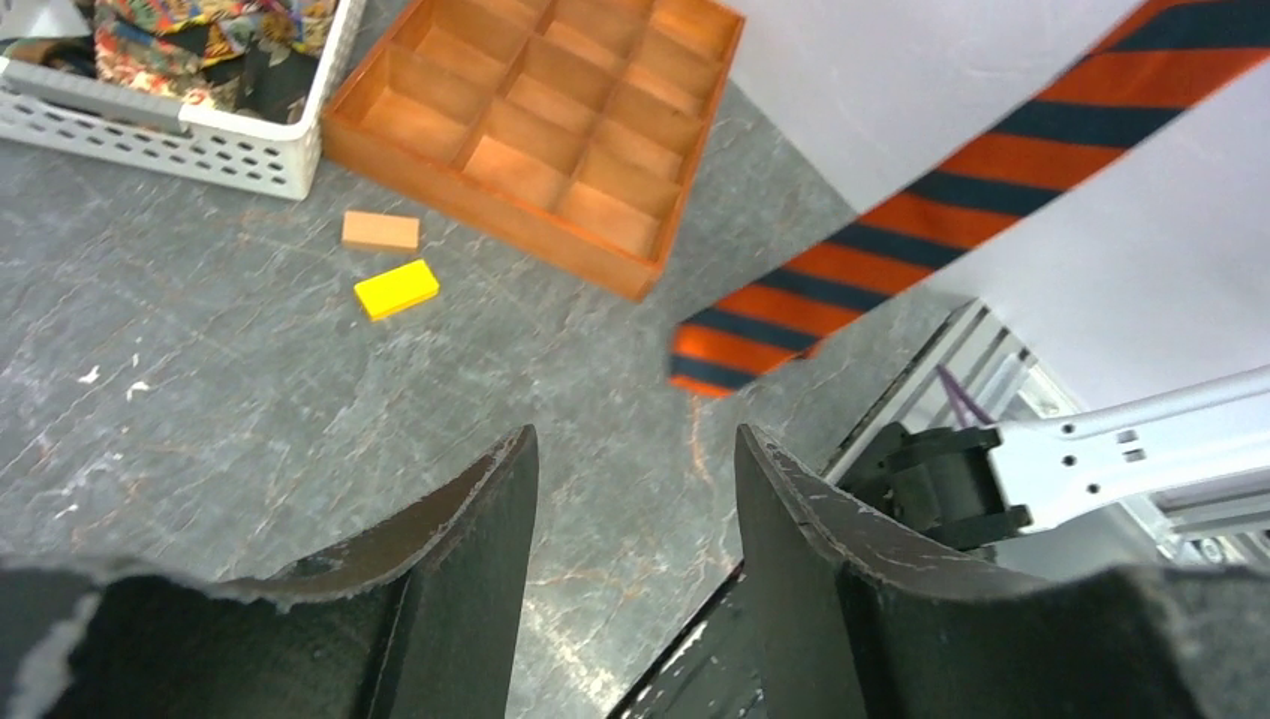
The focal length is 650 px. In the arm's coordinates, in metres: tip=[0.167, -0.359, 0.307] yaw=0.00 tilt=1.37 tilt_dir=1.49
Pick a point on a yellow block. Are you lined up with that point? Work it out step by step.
Yellow block: at (408, 285)
Going straight down, the gripper lands at: (473, 600)
Offset right in the picture ≈ -0.069 m
Offset up in the picture ≈ 0.200 m
Picture right, in the arm's axes = (cos(yaw), sin(yaw)) = (cos(0.00), sin(0.00)) = (1.000, 0.000)
Picture up, in the arm's axes = (-sin(yaw), cos(yaw)) = (0.000, 1.000)
Move = offset right × picture right + offset up × picture up = -0.069 × (1.000, 0.000) + 0.200 × (0.000, 1.000) = (-0.069, 0.200) m
Goal = tip + move = (0.167, -0.359) + (-0.069, 0.200) = (0.098, -0.159) m
Length of the move = √((-0.069)² + 0.200²) = 0.212 m
Lined up (within 0.02 m)? 0.212 ≥ 0.02, so no
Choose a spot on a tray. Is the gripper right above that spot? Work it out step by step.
Tray: at (548, 138)
Going straight down, the gripper lands at: (473, 600)
Offset right in the picture ≈ 0.015 m
Offset up in the picture ≈ 0.344 m
Picture right, in the arm's axes = (cos(yaw), sin(yaw)) = (cos(0.00), sin(0.00)) = (1.000, 0.000)
Picture up, in the arm's axes = (-sin(yaw), cos(yaw)) = (0.000, 1.000)
Move = offset right × picture right + offset up × picture up = 0.015 × (1.000, 0.000) + 0.344 × (0.000, 1.000) = (0.015, 0.344) m
Goal = tip + move = (0.167, -0.359) + (0.015, 0.344) = (0.182, -0.015) m
Length of the move = √(0.015² + 0.344²) = 0.344 m
Lined up (within 0.02 m)? 0.344 ≥ 0.02, so no
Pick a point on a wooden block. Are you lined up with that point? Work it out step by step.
Wooden block: at (385, 232)
Going straight down, the gripper lands at: (473, 600)
Offset right in the picture ≈ -0.090 m
Offset up in the picture ≈ 0.239 m
Picture right, in the arm's axes = (cos(yaw), sin(yaw)) = (cos(0.00), sin(0.00)) = (1.000, 0.000)
Picture up, in the arm's axes = (-sin(yaw), cos(yaw)) = (0.000, 1.000)
Move = offset right × picture right + offset up × picture up = -0.090 × (1.000, 0.000) + 0.239 × (0.000, 1.000) = (-0.090, 0.239) m
Goal = tip + move = (0.167, -0.359) + (-0.090, 0.239) = (0.077, -0.120) m
Length of the move = √((-0.090)² + 0.239²) = 0.255 m
Lined up (within 0.02 m)? 0.255 ≥ 0.02, so no
